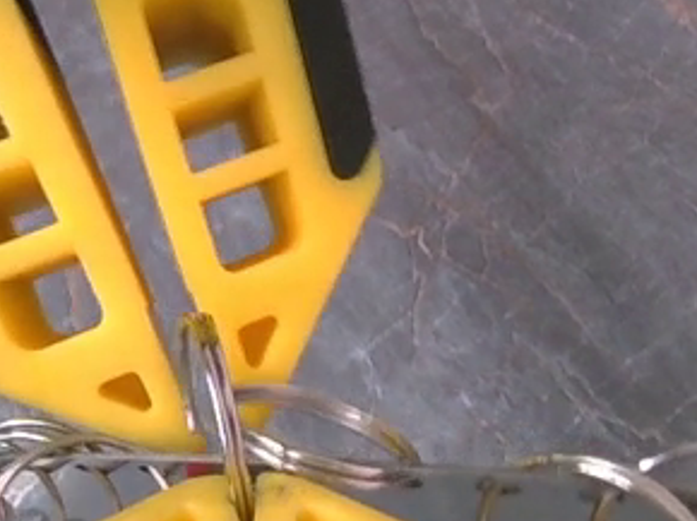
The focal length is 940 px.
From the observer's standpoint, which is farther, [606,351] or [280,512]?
[606,351]

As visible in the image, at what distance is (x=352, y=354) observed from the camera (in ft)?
1.115

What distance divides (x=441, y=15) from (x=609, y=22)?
0.072m

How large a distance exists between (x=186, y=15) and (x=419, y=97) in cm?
29.0

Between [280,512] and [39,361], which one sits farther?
[39,361]

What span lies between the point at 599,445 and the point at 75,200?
26.0 centimetres

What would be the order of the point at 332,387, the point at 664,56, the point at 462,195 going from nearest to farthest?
the point at 332,387
the point at 462,195
the point at 664,56

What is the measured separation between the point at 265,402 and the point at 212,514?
0.034 m

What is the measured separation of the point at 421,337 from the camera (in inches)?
13.51

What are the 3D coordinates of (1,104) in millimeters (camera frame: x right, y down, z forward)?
(-38, -17, 97)

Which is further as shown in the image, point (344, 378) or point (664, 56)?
point (664, 56)

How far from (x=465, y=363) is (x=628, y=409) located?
5.6 cm

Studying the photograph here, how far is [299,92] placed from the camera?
107 millimetres

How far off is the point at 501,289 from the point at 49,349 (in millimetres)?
261

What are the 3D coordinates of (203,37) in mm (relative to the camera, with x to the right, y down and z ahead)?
(-18, -28, 113)

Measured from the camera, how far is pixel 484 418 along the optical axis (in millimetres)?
330

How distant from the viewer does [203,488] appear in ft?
0.287

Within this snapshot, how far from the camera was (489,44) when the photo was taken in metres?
0.405

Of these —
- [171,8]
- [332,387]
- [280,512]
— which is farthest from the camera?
[332,387]

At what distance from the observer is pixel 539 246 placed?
36.0cm

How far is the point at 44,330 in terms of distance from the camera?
4.50 inches

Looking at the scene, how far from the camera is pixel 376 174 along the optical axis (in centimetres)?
11.3

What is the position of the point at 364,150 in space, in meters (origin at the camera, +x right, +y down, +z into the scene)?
(0.002, -0.013, 0.111)
